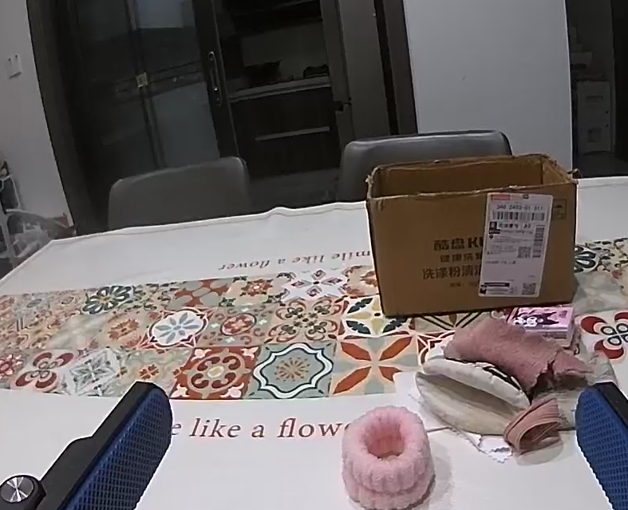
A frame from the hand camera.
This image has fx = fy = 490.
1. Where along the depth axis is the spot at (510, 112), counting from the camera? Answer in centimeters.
It's 157.8 cm away.
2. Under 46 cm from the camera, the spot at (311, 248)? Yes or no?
no
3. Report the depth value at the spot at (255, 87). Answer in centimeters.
About 355.2 cm.
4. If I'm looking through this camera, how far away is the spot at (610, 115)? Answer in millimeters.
It's roughly 3206 mm from the lens.
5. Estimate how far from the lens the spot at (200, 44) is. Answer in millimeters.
It's about 1734 mm away.
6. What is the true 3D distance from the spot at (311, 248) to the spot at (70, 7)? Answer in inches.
Around 69.4 in, point to point.
